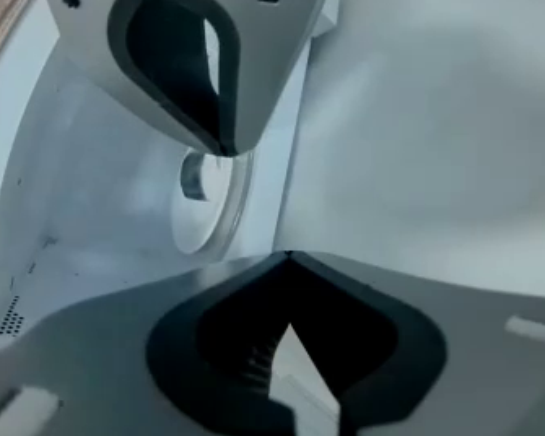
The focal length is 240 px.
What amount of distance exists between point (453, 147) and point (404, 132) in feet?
0.114

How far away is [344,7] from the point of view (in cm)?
18.3

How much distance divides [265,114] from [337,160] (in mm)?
102

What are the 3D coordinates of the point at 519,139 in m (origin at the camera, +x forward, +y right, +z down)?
(0.089, 0.130, -0.031)

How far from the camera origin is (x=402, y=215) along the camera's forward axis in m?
0.143

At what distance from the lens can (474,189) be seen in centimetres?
11.0

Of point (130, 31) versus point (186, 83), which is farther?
point (186, 83)

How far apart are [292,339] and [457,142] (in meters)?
0.183

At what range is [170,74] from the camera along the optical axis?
0.095 meters

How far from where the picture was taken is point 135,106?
97 mm

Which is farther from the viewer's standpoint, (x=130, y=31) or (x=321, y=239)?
(x=321, y=239)

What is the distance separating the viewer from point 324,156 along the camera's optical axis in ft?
0.640

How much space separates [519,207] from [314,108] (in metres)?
0.176

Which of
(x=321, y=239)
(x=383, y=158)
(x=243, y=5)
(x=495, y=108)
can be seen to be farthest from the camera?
(x=321, y=239)

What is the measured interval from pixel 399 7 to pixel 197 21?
0.172m

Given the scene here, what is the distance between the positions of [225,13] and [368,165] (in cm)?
13.7

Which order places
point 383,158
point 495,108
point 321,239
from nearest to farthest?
point 495,108 < point 383,158 < point 321,239

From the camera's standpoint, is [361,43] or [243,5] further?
[361,43]

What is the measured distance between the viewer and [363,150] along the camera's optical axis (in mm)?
167

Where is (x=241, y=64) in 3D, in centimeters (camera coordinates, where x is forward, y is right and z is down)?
(7.8, -1.3, -5.6)

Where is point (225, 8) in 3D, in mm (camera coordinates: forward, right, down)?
(59, -17, -65)

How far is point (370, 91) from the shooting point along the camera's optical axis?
16.3cm

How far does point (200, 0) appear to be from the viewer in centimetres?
5.7
